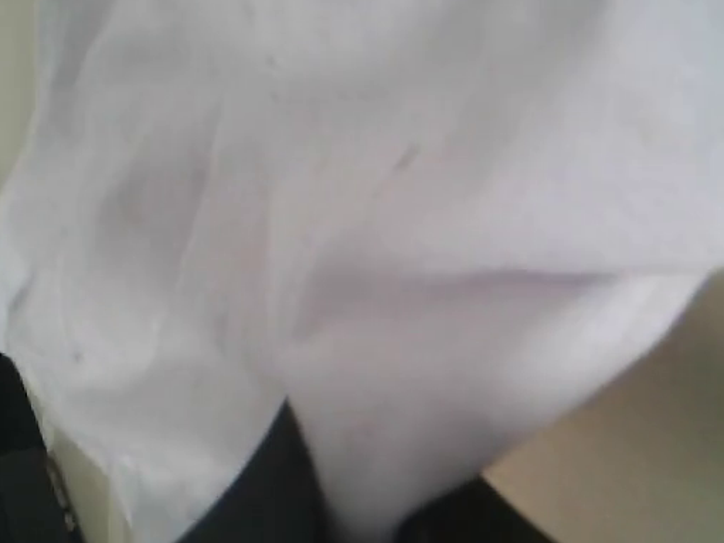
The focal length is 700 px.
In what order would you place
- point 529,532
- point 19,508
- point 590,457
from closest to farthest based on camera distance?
point 529,532 → point 590,457 → point 19,508

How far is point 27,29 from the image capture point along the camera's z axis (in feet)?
1.30

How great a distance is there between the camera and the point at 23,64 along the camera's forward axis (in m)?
0.41

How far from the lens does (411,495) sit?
0.08 m

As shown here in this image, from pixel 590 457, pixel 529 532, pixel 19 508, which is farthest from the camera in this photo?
pixel 19 508

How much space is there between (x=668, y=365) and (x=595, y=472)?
0.03 m

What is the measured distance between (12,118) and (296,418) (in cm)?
41.0

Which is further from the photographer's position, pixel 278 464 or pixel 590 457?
pixel 590 457

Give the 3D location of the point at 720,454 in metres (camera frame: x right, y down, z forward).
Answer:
(0.056, 0.029, 0.113)

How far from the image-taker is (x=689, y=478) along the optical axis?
0.12m

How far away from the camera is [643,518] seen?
0.405 feet

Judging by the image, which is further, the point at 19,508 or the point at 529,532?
the point at 19,508

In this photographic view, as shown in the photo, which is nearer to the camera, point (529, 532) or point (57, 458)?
point (529, 532)

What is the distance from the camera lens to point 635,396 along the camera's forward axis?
124 mm

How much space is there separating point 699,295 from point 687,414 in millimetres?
19

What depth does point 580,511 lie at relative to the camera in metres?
0.13

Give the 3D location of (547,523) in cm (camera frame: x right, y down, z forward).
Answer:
(3.6, 4.9, 14.0)

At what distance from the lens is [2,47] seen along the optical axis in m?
0.44

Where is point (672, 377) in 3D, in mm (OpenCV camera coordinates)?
(51, 17, 118)

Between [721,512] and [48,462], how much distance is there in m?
0.37

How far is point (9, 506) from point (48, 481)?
2.5 cm

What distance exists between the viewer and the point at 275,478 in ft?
0.28

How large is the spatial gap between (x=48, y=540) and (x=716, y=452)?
343 millimetres
